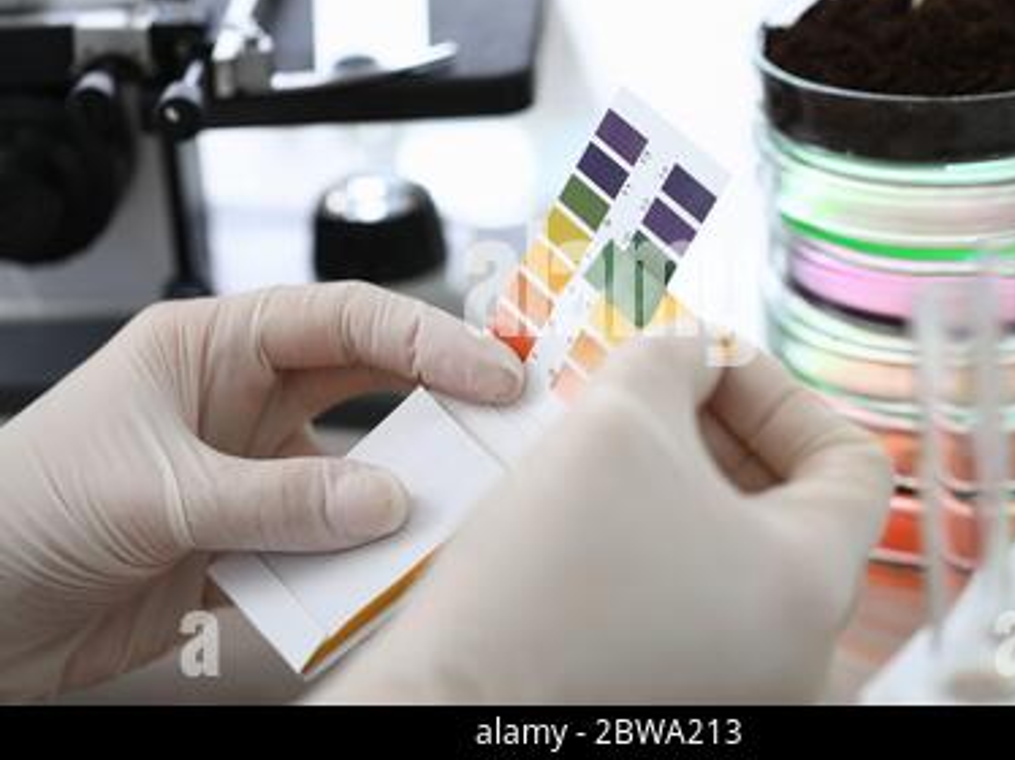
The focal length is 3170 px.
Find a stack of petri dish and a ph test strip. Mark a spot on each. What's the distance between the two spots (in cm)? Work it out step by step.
Stack of petri dish: at (929, 232), depth ≈ 75.9 cm
Ph test strip: at (560, 354), depth ≈ 72.5 cm
Gap across the image ≈ 9.2 cm
Depth gap = 75.9 − 72.5 = 3.4 cm
Total distance = √(gap across the image² + depth gap²) = √(9.2² + 3.4²) = 9.8 cm
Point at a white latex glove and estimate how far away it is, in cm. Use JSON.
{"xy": [647, 552], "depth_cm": 62.0}
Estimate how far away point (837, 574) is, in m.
0.643
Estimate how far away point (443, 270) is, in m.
0.975
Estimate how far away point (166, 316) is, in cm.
76.8
